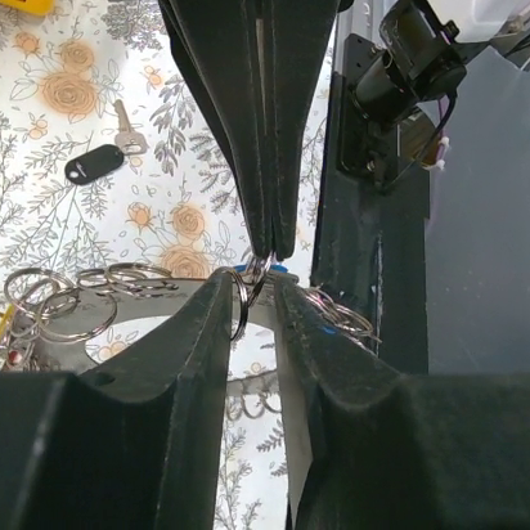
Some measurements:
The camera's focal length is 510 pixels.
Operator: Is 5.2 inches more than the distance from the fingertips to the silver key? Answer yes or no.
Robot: no
